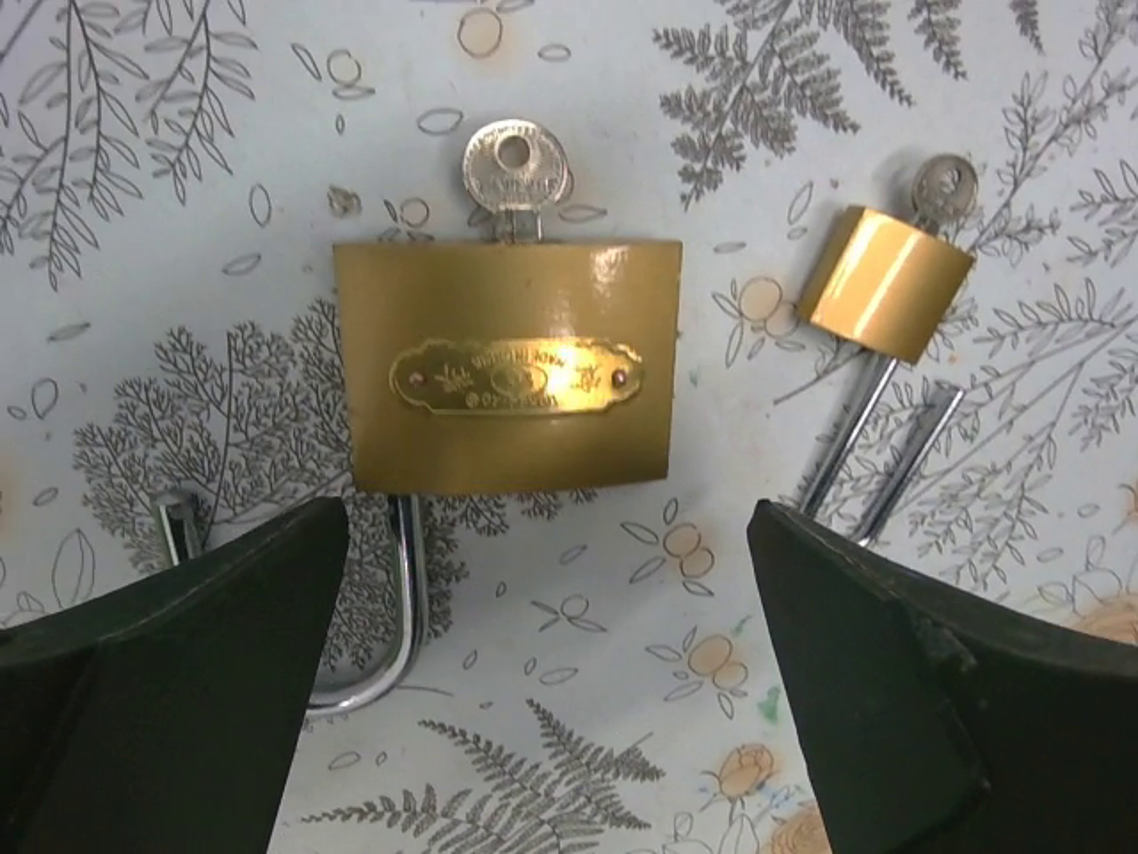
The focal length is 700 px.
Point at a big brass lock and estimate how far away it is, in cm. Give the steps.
Location: (511, 360)
Endpoints: (501, 122), (518, 491)
Apparent size = √((518 - 501)² + (491 - 122)²) = 369 px
Real size ≈ 7.2 cm
Depth = focal length · real size / apparent size = 700 · 7.2 / 369 = 13.7 cm
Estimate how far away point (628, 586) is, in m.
0.17
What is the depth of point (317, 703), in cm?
17.2
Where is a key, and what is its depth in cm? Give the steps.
Location: (516, 164)
Endpoints: (464, 180), (569, 180)
Apparent size = 569 - 464 = 105 px
Real size ≈ 2.1 cm
Depth = focal length · real size / apparent size = 700 · 2.1 / 105 = 14.0 cm
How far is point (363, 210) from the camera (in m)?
0.14
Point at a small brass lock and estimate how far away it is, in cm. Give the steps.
Location: (882, 285)
Endpoints: (856, 342), (949, 156)
Apparent size = √((949 - 856)² + (342 - 156)²) = 208 px
Real size ≈ 4.2 cm
Depth = focal length · real size / apparent size = 700 · 4.2 / 208 = 14.1 cm
